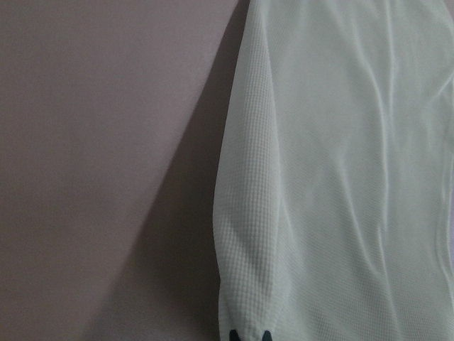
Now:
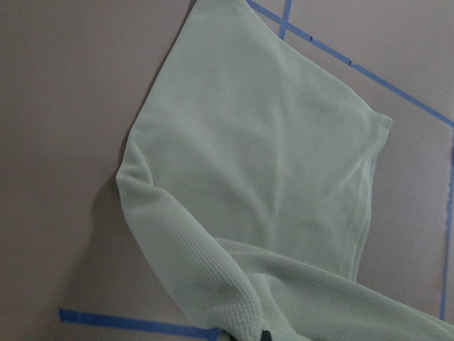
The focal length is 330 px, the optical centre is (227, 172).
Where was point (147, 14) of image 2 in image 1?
out of view
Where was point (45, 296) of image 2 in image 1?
out of view
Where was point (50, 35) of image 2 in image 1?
out of view
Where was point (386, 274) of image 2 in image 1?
out of view
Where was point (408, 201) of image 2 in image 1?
out of view
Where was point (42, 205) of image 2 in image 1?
out of view
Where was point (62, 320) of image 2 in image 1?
out of view
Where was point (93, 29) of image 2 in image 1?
out of view
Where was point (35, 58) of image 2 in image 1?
out of view
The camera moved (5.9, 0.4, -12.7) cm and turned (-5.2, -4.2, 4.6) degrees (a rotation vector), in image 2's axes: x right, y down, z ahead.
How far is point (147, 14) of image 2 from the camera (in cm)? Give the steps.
Same point in image 1: out of view, so can't triangulate
Depth by eye ≈ 36.6 cm
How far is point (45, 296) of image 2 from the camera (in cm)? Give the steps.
Same point in image 1: out of view, so can't triangulate
Depth by eye ≈ 29.6 cm
